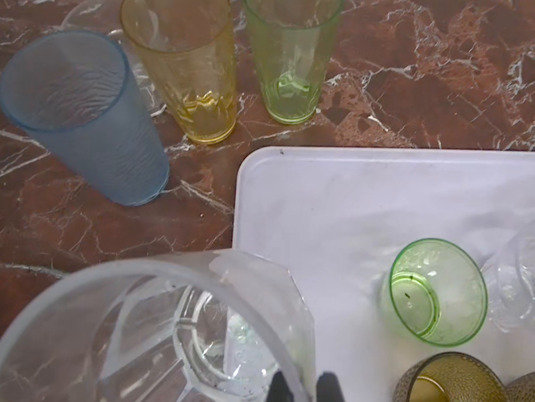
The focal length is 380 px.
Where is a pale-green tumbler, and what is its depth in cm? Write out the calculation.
Position in the image: (291, 41)
Edge pixels: (250, 46), (336, 31)
Apparent span = sqrt((336 - 250)**2 + (46 - 31)**2) = 87 px
Actual span ~ 7.5 cm
Distance from the camera = focal length * actual span / apparent span = 380 * 7.5 / 87 = 32.8 cm
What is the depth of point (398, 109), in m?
0.440
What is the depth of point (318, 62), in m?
0.341
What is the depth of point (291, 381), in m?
0.086
